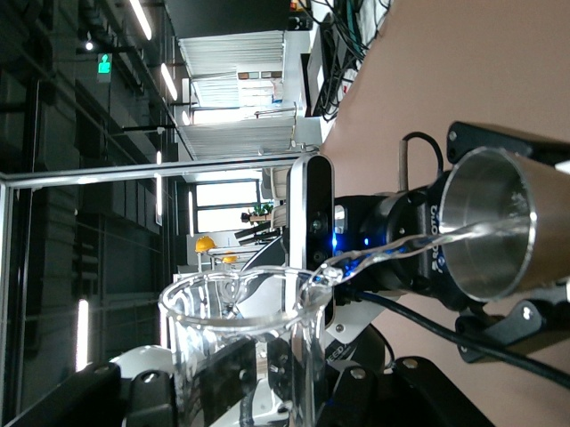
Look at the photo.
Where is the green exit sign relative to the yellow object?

The green sign is above and to the left of the yellow object in the image.

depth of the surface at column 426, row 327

8 in

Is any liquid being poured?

Yes, a stream of clear liquid is being poured.

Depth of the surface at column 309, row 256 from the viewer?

8 in

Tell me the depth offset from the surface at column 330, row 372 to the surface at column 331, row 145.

40 in

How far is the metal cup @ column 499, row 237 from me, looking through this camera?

6 in

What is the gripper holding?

The gripper at the bottom edge is holding a clear, see-through cup.

